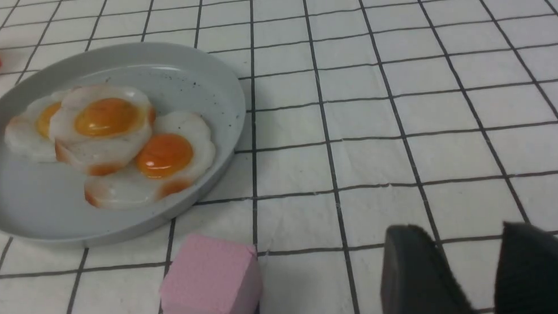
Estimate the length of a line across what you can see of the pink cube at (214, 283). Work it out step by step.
True size ≈ 4.7 cm
Endpoints: (162, 283), (262, 283)
Size in pixels = 262 - 162 = 100 px
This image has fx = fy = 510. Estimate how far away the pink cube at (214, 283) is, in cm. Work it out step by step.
Distance from the camera = focal length * true size / size in pixels = 510 * 4.7 / 100 = 24.0 cm
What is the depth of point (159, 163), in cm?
31.6
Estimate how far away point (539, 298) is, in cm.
8.9
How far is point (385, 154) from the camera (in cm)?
31.5
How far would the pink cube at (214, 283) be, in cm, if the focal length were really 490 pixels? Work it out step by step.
Distance from the camera = focal length * true size / size in pixels = 490 * 4.7 / 100 = 23.0 cm
